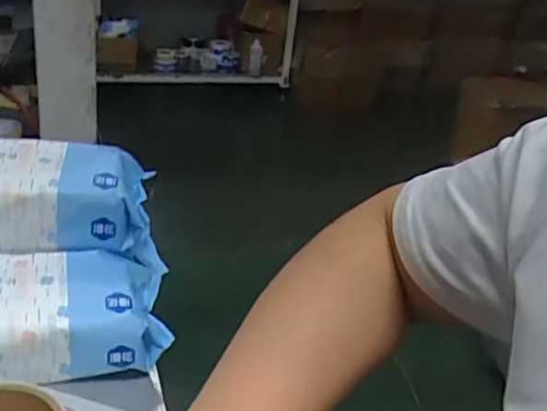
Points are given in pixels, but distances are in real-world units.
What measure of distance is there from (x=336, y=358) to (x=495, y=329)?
0.09 metres

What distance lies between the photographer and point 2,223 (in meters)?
0.49

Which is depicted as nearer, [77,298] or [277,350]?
[277,350]

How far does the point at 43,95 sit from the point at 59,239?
2.335 feet

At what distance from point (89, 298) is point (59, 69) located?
2.334ft

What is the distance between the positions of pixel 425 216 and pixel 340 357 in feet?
0.30

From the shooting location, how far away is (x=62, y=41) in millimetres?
1029

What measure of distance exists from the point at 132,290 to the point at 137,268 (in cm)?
5.1

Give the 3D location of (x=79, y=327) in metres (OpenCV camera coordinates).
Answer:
(-0.141, 0.088, 0.454)

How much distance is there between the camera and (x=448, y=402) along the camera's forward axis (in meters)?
1.63

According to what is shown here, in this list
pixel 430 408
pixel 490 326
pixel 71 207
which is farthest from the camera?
pixel 430 408

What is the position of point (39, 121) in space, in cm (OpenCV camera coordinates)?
(-45.0, -16.1, 118.8)

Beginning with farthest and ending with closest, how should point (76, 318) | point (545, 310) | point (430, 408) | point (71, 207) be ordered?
point (430, 408), point (71, 207), point (76, 318), point (545, 310)

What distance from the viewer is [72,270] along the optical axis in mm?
494

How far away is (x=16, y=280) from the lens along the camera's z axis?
0.47 metres

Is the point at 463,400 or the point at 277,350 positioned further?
the point at 463,400

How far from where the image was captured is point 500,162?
0.32 metres

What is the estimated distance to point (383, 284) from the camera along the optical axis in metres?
0.37

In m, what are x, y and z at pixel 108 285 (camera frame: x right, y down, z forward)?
(-0.130, 0.063, 0.493)

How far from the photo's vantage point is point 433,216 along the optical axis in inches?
13.71

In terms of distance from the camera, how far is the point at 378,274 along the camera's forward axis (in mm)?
368
